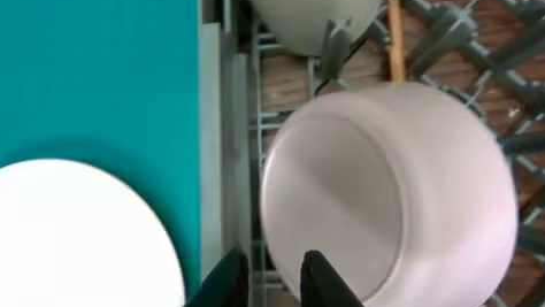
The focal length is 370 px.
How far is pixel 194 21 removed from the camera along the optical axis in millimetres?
261

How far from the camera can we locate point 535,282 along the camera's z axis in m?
0.23

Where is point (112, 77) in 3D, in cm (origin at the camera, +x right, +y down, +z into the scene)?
(-11.5, -5.5, 26.4)

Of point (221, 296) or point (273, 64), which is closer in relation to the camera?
point (221, 296)

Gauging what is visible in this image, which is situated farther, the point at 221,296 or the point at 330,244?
the point at 330,244

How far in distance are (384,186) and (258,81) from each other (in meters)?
0.13

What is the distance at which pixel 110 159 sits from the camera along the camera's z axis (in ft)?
0.85

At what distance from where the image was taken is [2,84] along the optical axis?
27.3cm

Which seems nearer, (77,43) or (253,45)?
(253,45)

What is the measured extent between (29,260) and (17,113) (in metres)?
0.10

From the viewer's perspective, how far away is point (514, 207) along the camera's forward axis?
0.496 ft

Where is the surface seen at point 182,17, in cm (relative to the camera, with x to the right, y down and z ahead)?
(-6.5, -9.7, 26.2)

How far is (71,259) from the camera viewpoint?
10.01 inches

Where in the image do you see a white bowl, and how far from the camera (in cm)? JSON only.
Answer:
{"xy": [391, 204], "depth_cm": 13.4}

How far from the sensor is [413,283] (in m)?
0.14

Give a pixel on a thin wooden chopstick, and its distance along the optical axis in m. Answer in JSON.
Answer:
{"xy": [394, 37], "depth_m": 0.224}

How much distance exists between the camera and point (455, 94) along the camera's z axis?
0.720 feet

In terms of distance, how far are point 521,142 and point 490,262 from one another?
0.284ft

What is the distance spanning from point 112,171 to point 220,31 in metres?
0.15
